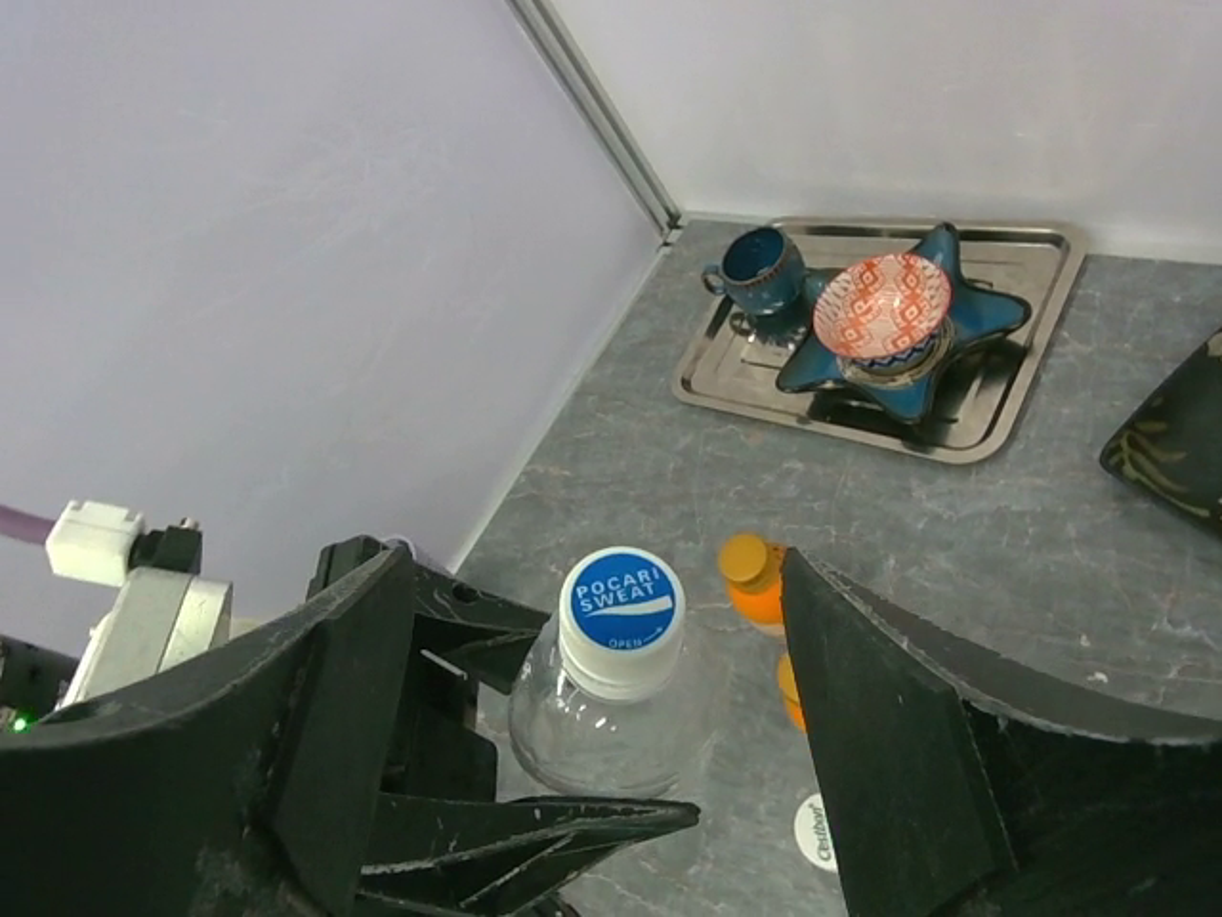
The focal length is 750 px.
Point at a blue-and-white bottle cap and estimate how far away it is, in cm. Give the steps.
Position in the image: (621, 597)
Endpoints: (622, 547), (622, 700)
Apparent size = 700 - 547 = 153 px
Real size ~ 3.8 cm
Depth = focal length * real size / apparent size = 750 * 3.8 / 153 = 18.6 cm
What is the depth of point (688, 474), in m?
0.76
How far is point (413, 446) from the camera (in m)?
0.87
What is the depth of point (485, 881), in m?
0.23
